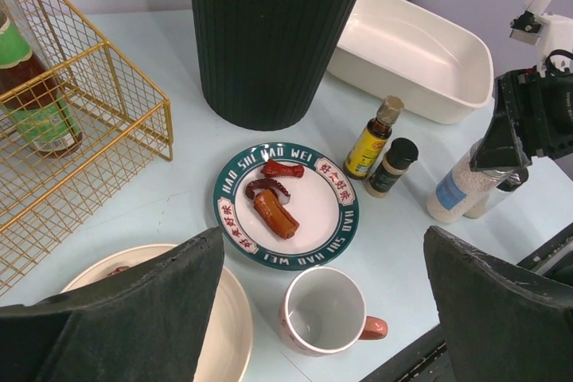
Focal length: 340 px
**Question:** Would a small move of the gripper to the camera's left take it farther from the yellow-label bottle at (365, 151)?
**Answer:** yes

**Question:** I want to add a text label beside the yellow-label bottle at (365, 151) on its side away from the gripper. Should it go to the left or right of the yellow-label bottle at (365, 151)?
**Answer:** right

